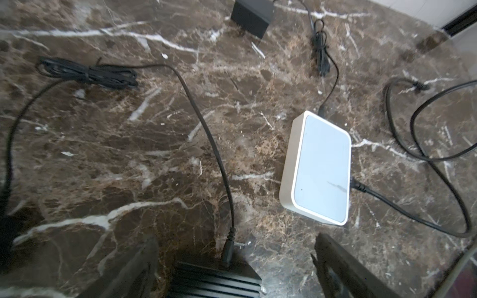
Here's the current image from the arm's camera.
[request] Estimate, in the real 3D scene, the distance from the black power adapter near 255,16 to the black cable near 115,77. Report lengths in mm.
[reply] around 172 millimeters
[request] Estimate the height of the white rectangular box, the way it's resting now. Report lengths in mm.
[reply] around 22 millimeters
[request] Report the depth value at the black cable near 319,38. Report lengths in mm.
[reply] around 256 millimeters
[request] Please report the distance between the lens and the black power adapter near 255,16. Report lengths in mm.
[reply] around 207 millimeters
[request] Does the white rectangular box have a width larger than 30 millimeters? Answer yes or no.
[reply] yes
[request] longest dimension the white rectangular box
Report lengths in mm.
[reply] around 106 millimeters
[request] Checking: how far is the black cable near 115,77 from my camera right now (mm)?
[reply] around 142 millimeters
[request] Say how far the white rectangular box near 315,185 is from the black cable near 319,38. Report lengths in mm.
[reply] around 217 millimeters
